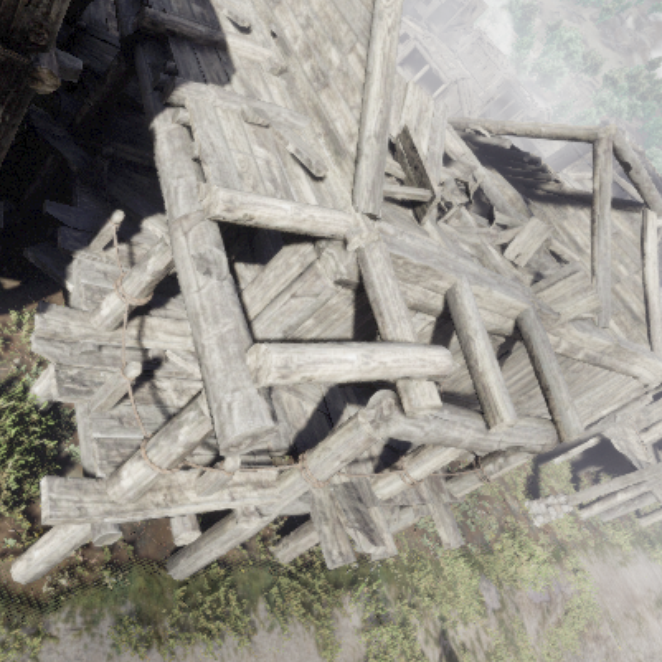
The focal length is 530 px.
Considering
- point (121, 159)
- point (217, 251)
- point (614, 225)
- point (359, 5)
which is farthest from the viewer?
point (614, 225)

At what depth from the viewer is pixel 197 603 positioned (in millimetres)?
8566

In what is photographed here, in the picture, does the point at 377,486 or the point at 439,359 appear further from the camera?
the point at 377,486

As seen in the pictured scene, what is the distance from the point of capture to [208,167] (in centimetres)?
647

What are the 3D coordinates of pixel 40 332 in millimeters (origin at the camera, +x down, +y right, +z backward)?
(17, -3798, -6497)

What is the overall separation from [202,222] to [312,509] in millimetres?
4503

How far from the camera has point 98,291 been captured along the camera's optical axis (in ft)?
24.6

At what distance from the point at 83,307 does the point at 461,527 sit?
1240 cm

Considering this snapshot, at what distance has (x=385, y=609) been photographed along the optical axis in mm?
11517

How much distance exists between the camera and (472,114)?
47.9 metres

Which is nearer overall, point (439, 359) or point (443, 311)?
point (439, 359)

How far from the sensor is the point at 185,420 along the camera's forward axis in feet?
17.6

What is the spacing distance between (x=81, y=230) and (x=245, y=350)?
174 inches

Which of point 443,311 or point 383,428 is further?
point 443,311

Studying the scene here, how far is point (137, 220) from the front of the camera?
886 centimetres

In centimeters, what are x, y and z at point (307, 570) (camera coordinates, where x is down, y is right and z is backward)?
(469, -52, -1077)

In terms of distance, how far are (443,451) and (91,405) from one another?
17.2 feet

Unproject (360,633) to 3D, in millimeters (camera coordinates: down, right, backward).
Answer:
(5775, 495, -10697)

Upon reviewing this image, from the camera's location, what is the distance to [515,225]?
41.9 ft

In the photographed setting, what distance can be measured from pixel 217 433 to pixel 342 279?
130 inches

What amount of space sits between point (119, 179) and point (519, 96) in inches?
2861

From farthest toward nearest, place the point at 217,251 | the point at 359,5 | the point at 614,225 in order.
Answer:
the point at 614,225
the point at 359,5
the point at 217,251

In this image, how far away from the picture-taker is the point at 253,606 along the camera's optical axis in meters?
9.31
